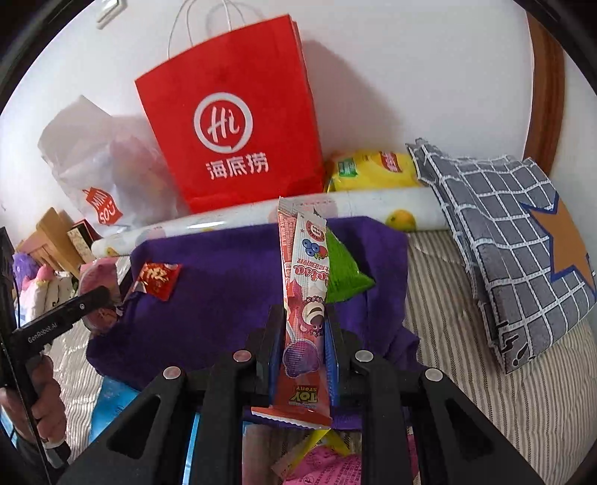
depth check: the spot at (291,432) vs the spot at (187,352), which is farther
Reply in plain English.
The farther one is the spot at (187,352).

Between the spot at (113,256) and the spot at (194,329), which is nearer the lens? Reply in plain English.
the spot at (194,329)

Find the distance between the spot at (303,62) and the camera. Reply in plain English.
Maybe 0.20 m.

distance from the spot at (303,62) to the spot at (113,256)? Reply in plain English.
About 0.46 m, straight-line.

